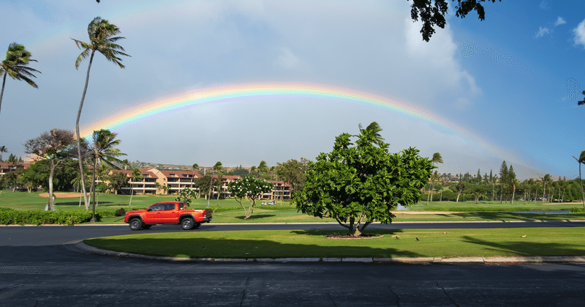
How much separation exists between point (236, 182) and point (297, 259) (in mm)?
31347

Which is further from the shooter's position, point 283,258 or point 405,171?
point 405,171

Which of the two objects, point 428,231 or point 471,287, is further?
point 428,231

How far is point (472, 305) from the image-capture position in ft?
22.4

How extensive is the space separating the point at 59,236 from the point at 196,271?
1669 cm

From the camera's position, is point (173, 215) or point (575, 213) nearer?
point (173, 215)

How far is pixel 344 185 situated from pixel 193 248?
734cm

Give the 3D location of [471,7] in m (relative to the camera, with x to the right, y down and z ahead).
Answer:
(4.11, -3.35, 8.45)

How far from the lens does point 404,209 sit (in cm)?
5894

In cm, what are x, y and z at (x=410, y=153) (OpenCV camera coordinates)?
(583, 0, 1814)

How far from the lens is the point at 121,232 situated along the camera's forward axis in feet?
82.9

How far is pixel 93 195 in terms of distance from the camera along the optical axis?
36781mm

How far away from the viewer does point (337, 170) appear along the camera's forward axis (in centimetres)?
1791

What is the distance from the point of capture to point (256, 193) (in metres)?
42.9

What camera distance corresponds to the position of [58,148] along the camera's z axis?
2194 inches

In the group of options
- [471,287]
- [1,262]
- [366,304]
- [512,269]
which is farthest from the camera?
[1,262]

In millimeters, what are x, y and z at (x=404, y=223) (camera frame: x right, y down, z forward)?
(10361, 6522, 34156)

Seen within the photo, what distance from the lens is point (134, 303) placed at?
7164 mm

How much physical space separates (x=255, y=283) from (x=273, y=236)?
11.8 meters

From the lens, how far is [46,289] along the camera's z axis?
8.34 m

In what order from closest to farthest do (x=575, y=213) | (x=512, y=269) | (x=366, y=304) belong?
(x=366, y=304), (x=512, y=269), (x=575, y=213)

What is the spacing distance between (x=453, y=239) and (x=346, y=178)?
5.48 metres

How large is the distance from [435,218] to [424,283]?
34.4 m
